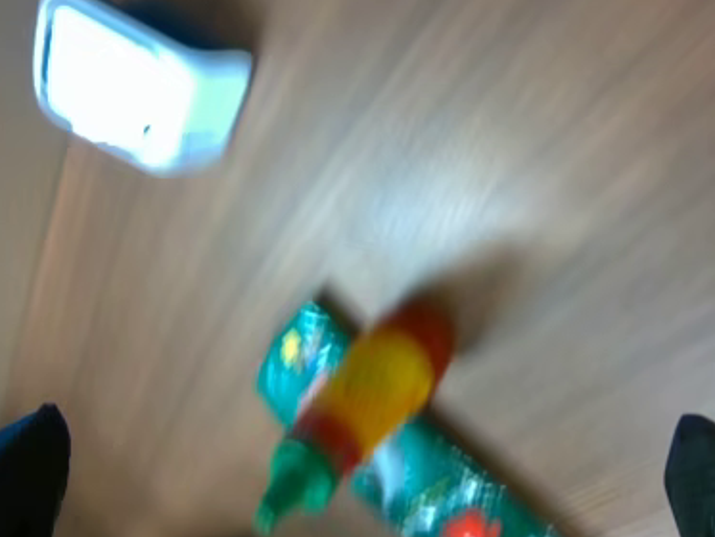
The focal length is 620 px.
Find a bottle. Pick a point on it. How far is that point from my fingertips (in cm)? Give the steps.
Where the fingertips would meet: pixel (366, 442), depth ≈ 9.5 cm
Bottle: pixel (376, 392), depth ≈ 36.4 cm
Forward = object depth − fingertip depth = 36.4 − 9.5 = 26.9 cm
Right of the fingertips ≈ 0.5 cm
Down from the fingertips ≈ 6.9 cm
Straight-line distance = √(forward² + right² + down²) = √(26.9² + 0.5² + 6.9²) = 27.8 cm
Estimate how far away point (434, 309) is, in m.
0.438
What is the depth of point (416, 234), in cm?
42.3
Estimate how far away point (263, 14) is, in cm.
42.2
